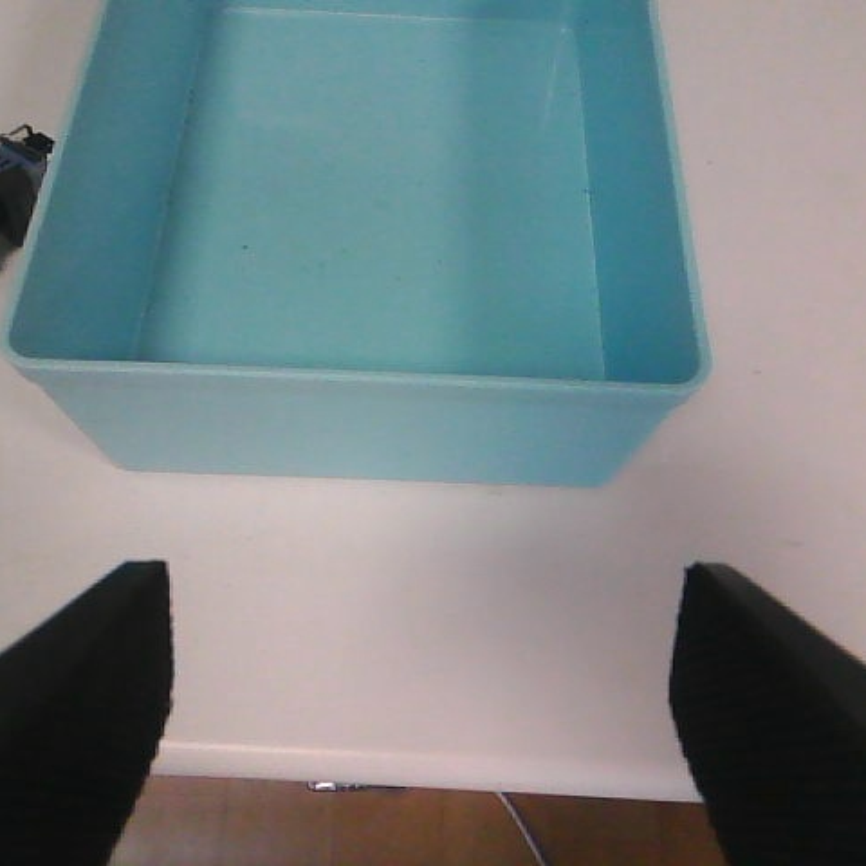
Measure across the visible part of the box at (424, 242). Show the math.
Real size ≈ 23.5 cm
Endpoints: (29, 242), (688, 242)
Size in the image = 688 - 29 = 659 px
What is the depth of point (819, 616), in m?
0.37
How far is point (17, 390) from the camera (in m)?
0.40
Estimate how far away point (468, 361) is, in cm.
41.4
